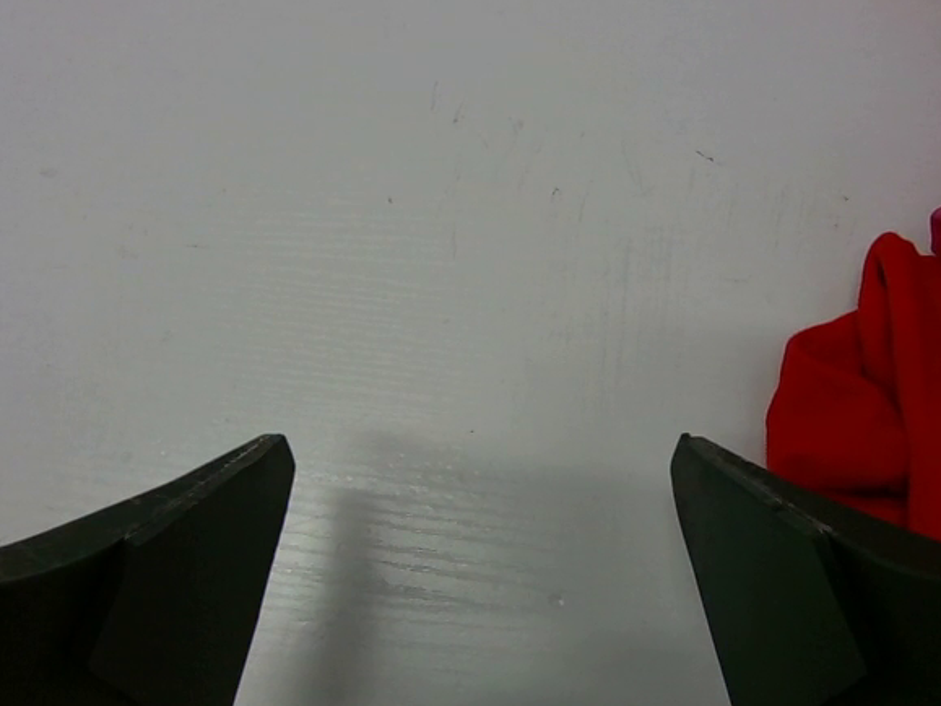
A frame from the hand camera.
Input: Should the hand be moved left or right to match up with the red shirt at <912, 414>? Format: JSON
Output: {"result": "right"}
Input: Determine the axial distance between the fingertips and the red shirt at <912, 414>. In centimetres, please. Format: JSON
Output: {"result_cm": 1.1}
